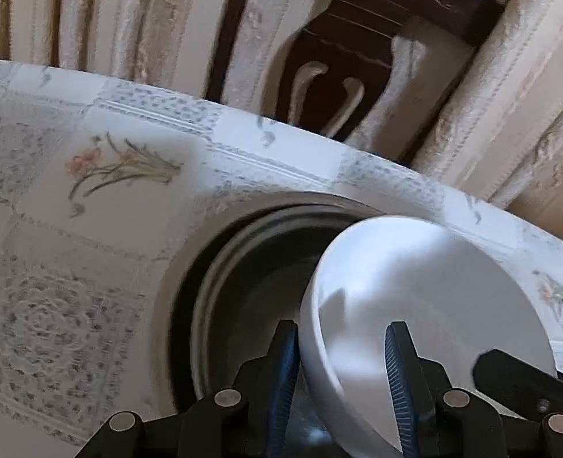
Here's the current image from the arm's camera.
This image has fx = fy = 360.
Q1. What is the depth value of the spot at pixel (460, 298)? Report lengths in inches.
A1. 5.6

Q2. quick q: the spot at pixel (327, 88) farther from cam than the spot at pixel (200, 370)? Yes or no?
A2. Yes.

Q3. What depth does the camera see the spot at pixel (266, 82) at? Report lengths in inches.
A3. 21.6

Q4. nearer the camera? the spot at pixel (301, 341) or the spot at pixel (179, 430)
A4. spot at pixel (179, 430)

Q5. Work out how far the spot at pixel (212, 123) is from the camera's viewpoint. Report lengths in inches.
A5. 9.7

